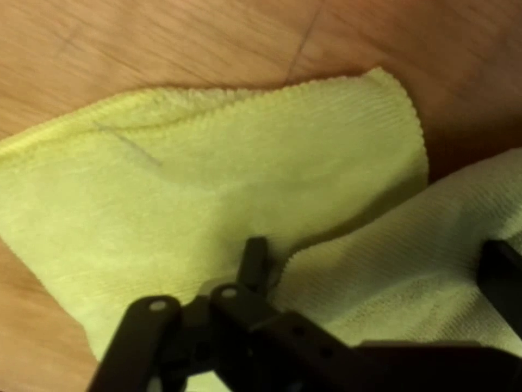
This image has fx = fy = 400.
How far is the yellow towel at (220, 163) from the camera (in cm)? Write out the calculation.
True size ≈ 16.1 cm
Edge pixels: (24, 262), (392, 77)
Size in pixels = √((392 - 24)² + (262 - 77)²) = 412 px
Depth = focal length · true size / size in pixels = 400 · 16.1 / 412 = 15.6 cm
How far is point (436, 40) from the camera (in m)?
0.130
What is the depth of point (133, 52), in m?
0.132
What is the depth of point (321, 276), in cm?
14.5
